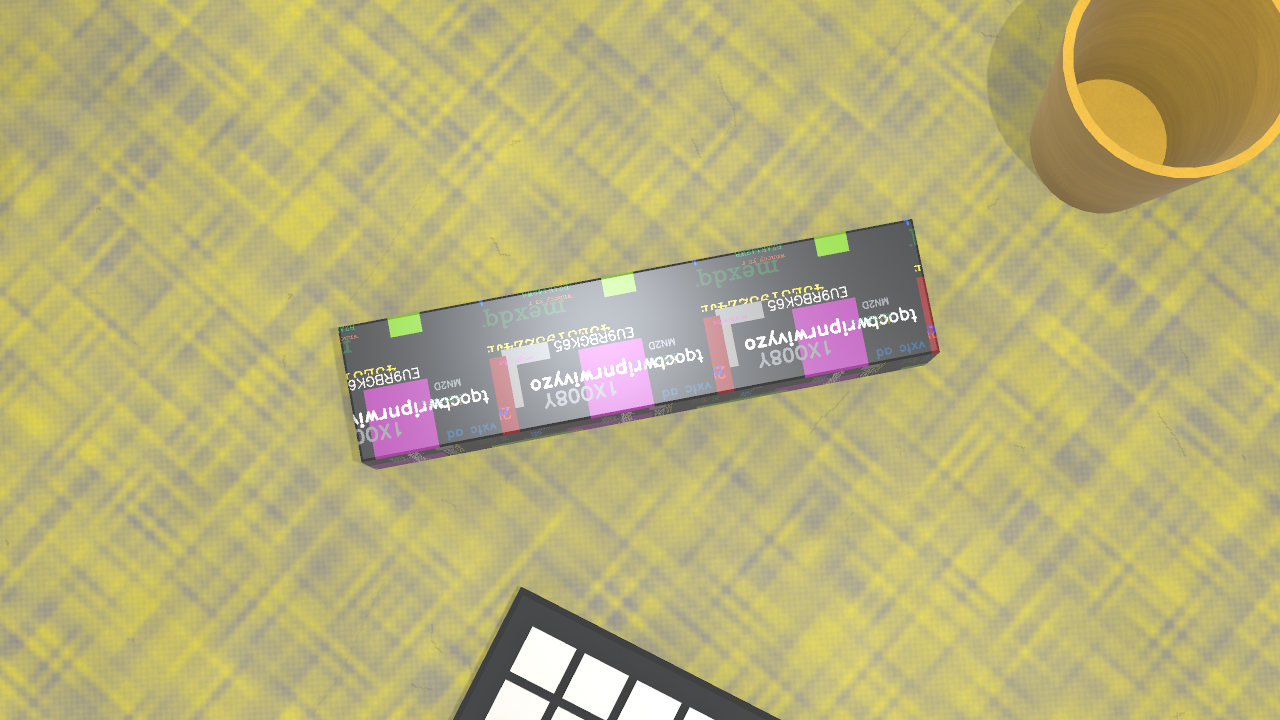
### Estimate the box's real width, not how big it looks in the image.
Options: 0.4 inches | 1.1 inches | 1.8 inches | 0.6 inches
1.8 inches

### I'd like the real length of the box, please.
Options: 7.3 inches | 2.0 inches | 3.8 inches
7.3 inches

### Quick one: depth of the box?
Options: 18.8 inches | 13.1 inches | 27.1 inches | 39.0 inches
27.1 inches

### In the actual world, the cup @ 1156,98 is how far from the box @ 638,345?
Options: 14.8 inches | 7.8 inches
7.8 inches

